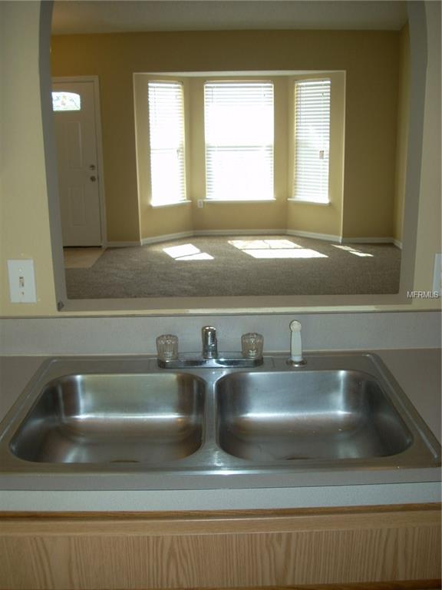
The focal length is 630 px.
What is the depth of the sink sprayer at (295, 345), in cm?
151.1
